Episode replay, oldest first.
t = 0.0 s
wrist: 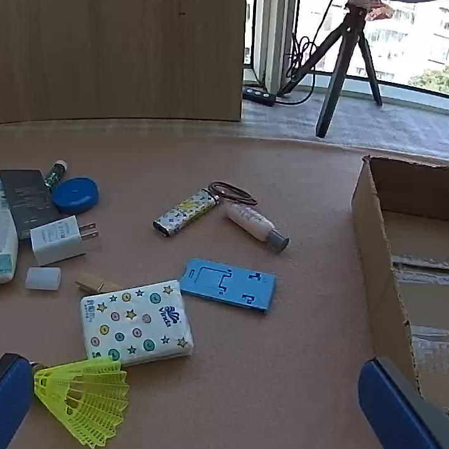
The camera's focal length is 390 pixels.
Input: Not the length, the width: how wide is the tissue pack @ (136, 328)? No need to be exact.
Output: 3 inches
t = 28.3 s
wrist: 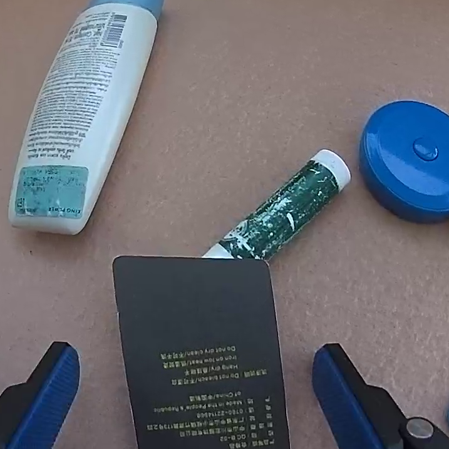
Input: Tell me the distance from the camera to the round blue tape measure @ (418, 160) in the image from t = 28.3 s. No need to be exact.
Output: 5 inches
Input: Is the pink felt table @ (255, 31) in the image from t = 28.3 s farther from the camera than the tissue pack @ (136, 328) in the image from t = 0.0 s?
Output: no
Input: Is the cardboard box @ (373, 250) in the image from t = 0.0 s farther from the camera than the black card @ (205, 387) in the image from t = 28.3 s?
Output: yes
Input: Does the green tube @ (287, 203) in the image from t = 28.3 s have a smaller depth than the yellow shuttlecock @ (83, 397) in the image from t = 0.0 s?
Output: yes
